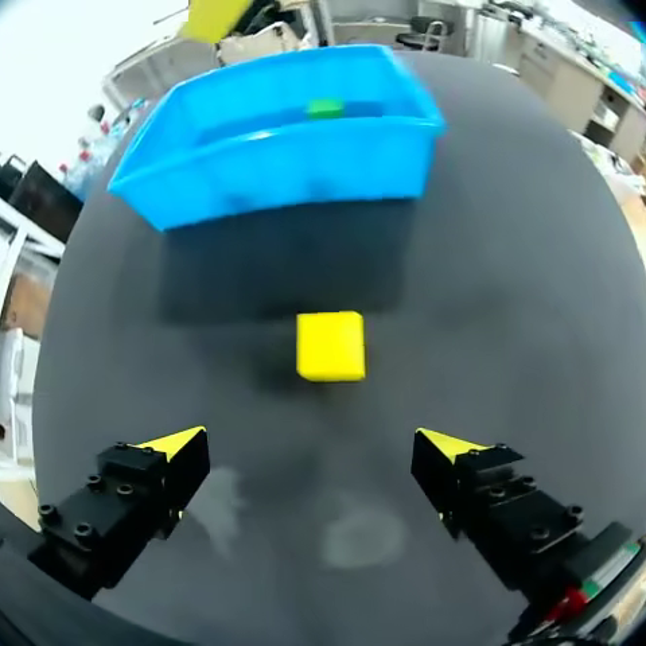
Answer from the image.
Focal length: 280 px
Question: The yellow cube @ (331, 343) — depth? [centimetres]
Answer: 13.6 centimetres

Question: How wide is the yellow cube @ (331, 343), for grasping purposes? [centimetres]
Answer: 3.3 centimetres

